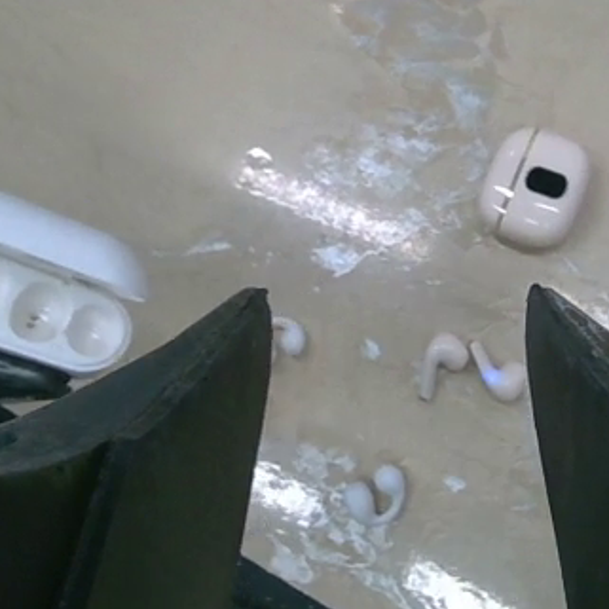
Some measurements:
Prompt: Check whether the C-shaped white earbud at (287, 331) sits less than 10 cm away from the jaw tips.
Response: no

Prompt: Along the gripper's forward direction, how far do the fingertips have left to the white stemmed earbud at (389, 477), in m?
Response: About 0.038 m, forward only.

